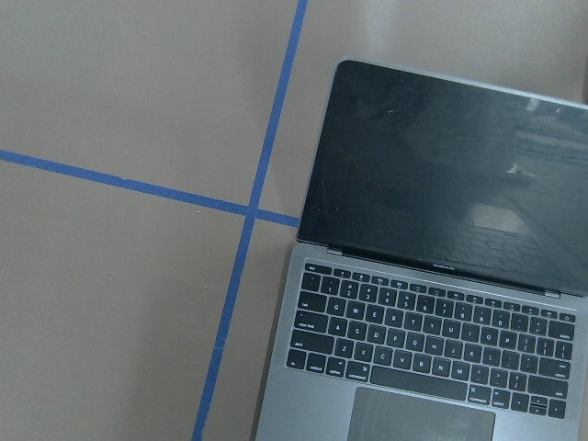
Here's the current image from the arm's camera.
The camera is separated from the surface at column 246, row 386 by 0.414 meters.
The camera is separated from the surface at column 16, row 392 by 0.406 meters.
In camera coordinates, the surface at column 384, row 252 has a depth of 0.424 meters.
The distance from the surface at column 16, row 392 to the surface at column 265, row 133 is 0.349 meters.
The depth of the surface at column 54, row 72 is 0.442 meters.
